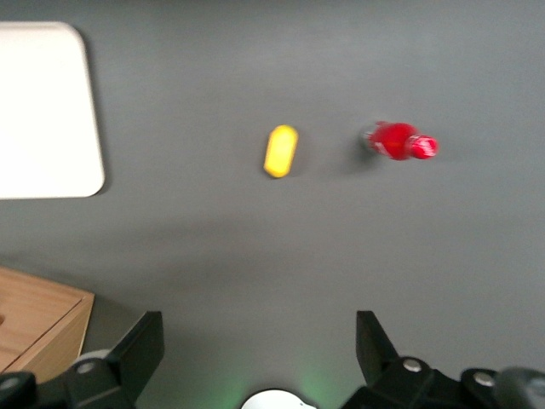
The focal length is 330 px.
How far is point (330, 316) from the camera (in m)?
0.632
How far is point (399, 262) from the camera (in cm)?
60.9
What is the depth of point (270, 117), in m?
0.537
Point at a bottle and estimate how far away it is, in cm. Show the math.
Position in the image: (398, 141)
Edges: (397, 160), (400, 123)
Size in pixels = √((400 - 397)² + (160 - 123)²) = 37 px
True size ≈ 5.1 cm
Depth = focal length × true size / size in pixels = 330 × 5.1 / 37 = 45.5 cm
